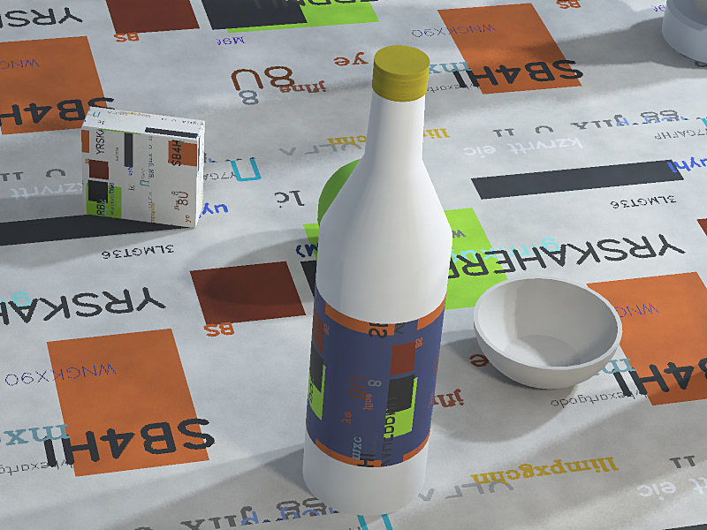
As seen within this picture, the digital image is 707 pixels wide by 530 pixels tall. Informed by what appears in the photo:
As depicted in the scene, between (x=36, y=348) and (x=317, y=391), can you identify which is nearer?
(x=317, y=391)

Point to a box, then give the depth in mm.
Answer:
(142, 167), 1467 mm

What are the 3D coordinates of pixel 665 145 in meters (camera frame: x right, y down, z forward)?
(0.241, -0.092, 1.619)

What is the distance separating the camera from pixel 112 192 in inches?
58.40

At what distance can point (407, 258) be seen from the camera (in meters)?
1.16

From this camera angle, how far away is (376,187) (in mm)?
1151

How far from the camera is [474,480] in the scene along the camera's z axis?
1305 mm

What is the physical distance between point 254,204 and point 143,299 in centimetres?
13.7

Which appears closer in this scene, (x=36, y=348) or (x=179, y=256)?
(x=36, y=348)

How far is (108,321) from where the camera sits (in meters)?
1.40

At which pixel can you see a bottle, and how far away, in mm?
[378,308], 1176 mm

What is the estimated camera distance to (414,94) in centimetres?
111.9

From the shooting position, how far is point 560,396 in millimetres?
1374

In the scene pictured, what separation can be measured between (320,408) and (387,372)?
0.192 ft

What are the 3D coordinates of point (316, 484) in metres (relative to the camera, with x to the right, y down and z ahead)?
(-0.022, 0.134, 1.277)

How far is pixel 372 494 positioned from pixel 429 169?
0.38 meters

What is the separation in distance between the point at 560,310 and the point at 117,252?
1.020ft

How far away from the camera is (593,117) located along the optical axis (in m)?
1.64

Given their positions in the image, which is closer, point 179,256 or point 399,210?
point 399,210
